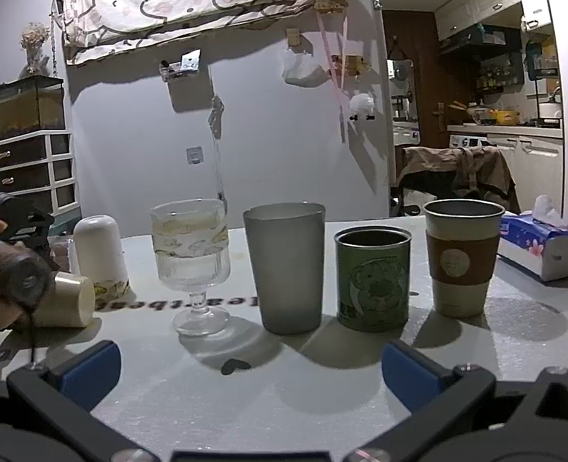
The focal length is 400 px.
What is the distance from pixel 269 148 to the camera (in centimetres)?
132.7

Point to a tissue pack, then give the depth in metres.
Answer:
(540, 244), 0.404 metres

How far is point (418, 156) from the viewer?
129.4cm

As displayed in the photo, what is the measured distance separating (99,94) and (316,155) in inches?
31.28

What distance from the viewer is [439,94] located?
3.216 meters

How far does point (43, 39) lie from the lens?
115.3 cm

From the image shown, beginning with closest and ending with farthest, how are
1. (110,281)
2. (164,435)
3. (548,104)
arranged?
1. (164,435)
2. (110,281)
3. (548,104)

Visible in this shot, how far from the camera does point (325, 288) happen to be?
466 mm

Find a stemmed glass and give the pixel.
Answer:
(192,263)

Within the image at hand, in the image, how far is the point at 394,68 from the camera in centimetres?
320.1

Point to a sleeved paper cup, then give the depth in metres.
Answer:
(461, 254), 0.341 metres

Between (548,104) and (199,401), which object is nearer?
(199,401)

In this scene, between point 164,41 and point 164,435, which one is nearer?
point 164,435

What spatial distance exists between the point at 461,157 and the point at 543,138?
3.259 feet

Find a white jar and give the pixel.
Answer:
(99,254)

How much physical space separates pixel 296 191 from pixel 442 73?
101.96 inches

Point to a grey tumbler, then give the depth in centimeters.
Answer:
(287, 265), 35.1 centimeters

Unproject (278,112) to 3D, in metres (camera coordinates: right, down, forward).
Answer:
(-0.016, -0.390, 1.297)

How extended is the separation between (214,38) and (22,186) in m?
0.811

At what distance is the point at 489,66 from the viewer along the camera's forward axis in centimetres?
294.6

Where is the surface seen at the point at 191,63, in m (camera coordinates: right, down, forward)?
(-0.295, -0.553, 1.228)

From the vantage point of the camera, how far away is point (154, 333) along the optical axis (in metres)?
0.379

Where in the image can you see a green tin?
(374, 276)
